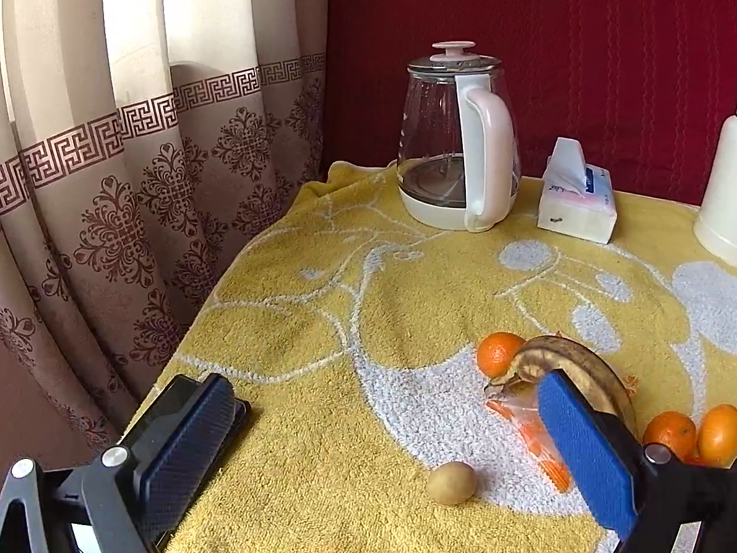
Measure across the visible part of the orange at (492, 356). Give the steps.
Real size: about 3.3 cm
Opposite edges: (482, 373), (508, 332)
Size in pixels = sqrt((508 - 482)^2 + (373 - 332)^2) = 49 px
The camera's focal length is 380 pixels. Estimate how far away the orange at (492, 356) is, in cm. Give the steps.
Depth = focal length * real size / size in pixels = 380 * 3.3 / 49 = 25.6 cm
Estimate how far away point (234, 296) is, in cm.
33.8
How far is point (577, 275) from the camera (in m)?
0.341
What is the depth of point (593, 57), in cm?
73.7
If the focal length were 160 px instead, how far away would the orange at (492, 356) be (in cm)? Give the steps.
Depth = focal length * real size / size in pixels = 160 * 3.3 / 49 = 10.8 cm
